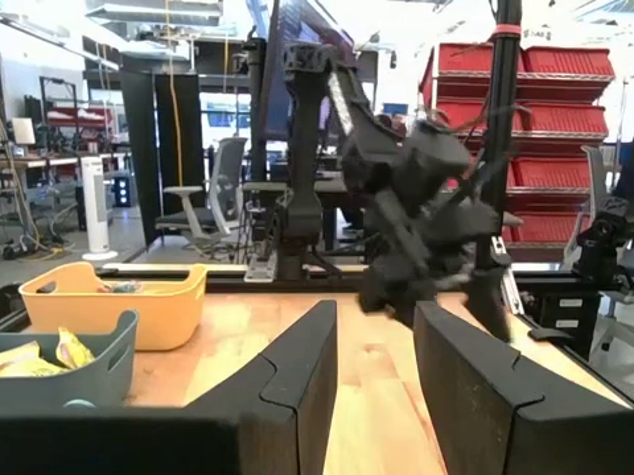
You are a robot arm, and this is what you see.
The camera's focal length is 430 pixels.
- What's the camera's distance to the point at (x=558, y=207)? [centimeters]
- 299.6 cm, roughly.
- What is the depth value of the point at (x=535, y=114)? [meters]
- Its depth is about 2.864 m.
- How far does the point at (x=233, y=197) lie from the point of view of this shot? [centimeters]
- 311.4 cm from the camera.
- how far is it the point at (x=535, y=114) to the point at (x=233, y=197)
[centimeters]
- 219.7 cm or so.
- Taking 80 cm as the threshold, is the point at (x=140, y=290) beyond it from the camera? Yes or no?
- no
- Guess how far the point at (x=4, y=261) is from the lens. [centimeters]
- The point at (x=4, y=261) sits about 371.8 cm away.
